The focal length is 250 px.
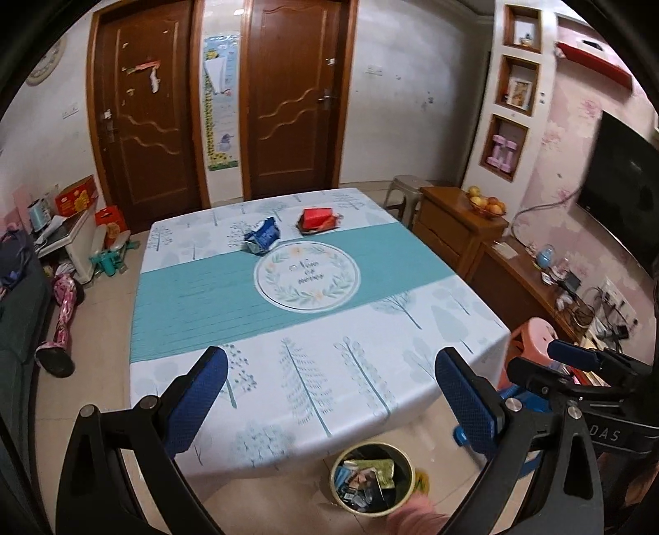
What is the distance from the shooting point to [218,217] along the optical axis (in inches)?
24.75

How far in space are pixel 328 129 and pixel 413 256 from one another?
2.06 metres

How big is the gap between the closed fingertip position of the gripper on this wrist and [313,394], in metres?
0.22

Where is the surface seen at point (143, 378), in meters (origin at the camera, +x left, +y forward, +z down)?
(0.279, 0.288, 0.152)

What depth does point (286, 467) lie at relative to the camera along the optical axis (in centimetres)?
27.5

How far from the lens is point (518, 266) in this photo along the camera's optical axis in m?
1.13

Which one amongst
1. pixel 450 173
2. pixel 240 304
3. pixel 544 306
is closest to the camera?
pixel 240 304

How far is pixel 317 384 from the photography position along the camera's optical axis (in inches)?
12.76

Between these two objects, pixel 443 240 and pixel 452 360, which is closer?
pixel 452 360

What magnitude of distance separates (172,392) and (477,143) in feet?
6.27

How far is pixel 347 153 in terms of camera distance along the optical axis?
2210 millimetres

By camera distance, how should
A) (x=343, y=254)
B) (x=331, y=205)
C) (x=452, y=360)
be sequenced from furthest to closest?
1. (x=331, y=205)
2. (x=343, y=254)
3. (x=452, y=360)

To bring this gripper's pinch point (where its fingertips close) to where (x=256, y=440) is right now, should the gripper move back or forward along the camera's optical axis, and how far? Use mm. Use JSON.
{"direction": "forward", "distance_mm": 127}

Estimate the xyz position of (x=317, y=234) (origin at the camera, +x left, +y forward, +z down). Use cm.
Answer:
(2.5, 59.5, -10.5)

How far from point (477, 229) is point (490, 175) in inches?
21.00

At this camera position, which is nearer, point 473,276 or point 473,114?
point 473,276

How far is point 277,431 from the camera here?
26.9 centimetres

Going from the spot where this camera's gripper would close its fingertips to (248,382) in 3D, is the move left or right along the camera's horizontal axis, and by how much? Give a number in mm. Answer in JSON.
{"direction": "left", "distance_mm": 109}

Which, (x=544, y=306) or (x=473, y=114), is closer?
(x=544, y=306)

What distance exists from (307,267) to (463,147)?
3.38 m

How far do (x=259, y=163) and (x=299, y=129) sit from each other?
49.0 cm

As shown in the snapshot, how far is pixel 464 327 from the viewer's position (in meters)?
0.41

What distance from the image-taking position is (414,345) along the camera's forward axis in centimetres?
38.0

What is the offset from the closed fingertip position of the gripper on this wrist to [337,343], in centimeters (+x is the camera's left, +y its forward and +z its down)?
(-1.5, 24.6, 6.4)

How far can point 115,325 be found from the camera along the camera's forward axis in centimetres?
104.0

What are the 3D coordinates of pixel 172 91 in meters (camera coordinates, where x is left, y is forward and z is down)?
(1.204, 1.276, -1.453)

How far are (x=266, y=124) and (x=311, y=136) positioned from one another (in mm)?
454
